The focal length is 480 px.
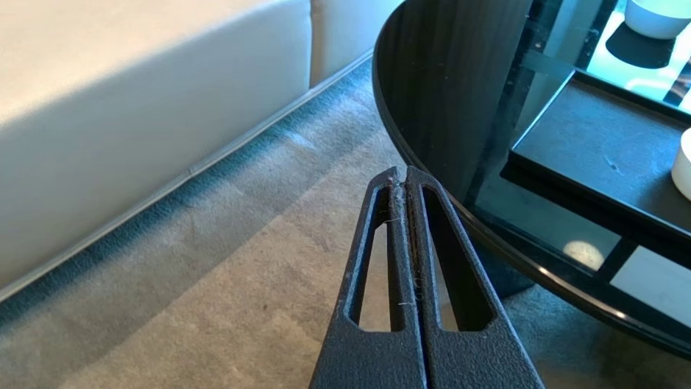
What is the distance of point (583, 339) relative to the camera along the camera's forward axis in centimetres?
89.5

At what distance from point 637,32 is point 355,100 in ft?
2.541

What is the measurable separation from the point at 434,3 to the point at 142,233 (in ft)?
2.489

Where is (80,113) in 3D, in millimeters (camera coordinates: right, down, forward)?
(-380, -115, 707)

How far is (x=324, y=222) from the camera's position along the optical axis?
111.1cm

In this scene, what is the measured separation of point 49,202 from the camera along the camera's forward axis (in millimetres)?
743

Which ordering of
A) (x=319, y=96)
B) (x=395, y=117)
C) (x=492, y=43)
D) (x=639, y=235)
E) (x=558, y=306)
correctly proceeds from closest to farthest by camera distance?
1. (x=639, y=235)
2. (x=395, y=117)
3. (x=492, y=43)
4. (x=558, y=306)
5. (x=319, y=96)

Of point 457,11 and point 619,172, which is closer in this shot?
point 619,172

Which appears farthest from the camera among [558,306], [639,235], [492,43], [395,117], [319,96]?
[319,96]

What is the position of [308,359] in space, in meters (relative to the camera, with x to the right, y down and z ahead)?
(-0.063, 0.293, 0.841)

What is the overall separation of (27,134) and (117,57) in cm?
16.8

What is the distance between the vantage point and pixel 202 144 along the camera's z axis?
0.971 meters

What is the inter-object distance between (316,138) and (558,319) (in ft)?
2.474

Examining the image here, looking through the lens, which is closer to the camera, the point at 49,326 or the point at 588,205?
the point at 588,205

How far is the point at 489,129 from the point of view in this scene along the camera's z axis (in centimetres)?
61.4

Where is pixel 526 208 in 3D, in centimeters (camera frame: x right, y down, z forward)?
(19.7, 1.5, 51.3)

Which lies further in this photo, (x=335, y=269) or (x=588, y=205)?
(x=335, y=269)

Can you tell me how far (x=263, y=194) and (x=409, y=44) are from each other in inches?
22.08

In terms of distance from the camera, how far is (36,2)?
0.820 m

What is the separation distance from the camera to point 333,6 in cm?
111.2

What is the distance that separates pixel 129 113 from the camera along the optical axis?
77.9cm

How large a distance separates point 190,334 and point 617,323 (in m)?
0.710

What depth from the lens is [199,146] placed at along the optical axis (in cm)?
96.5
